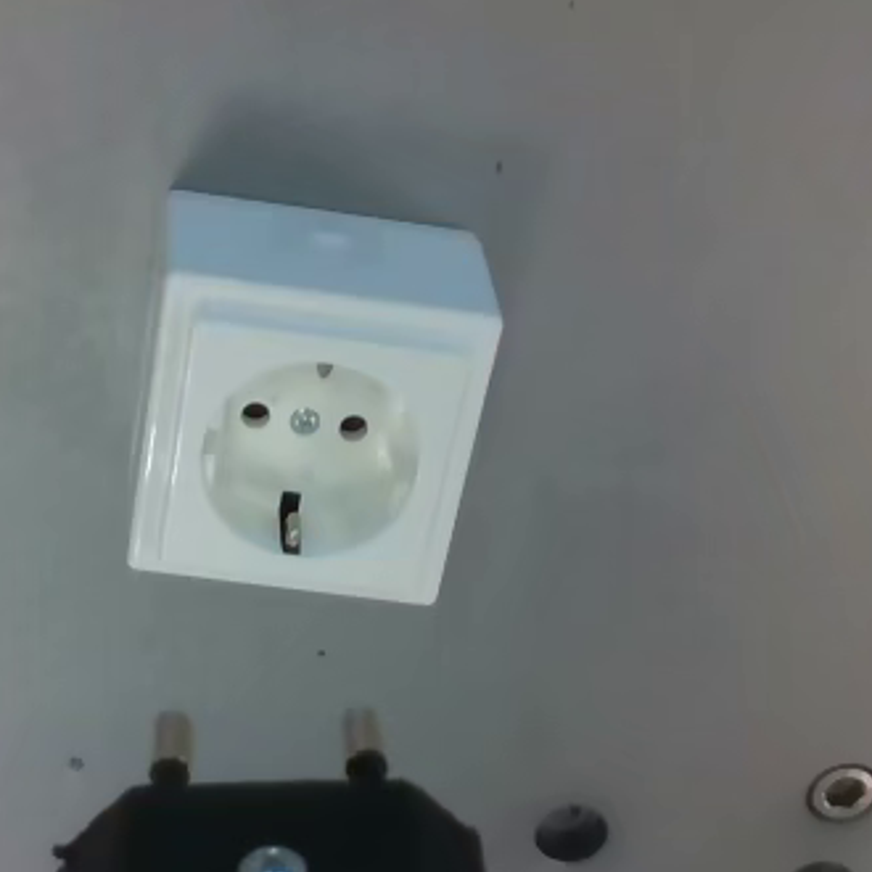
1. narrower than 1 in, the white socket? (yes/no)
no
